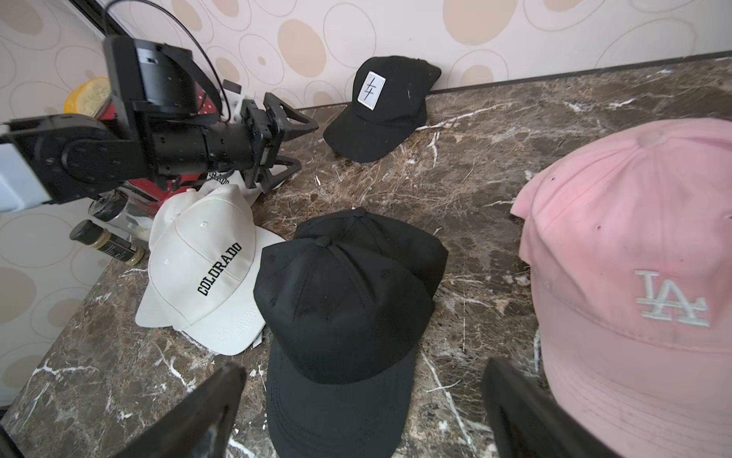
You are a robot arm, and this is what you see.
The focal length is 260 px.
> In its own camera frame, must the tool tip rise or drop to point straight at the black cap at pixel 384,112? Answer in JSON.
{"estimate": "up"}
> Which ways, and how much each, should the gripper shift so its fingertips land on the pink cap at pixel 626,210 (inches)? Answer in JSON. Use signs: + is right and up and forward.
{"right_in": 8.2, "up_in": 0.3, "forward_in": 5.0}
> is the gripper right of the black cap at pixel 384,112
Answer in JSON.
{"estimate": false}
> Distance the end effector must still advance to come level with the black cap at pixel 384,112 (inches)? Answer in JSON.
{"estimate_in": 15.9}
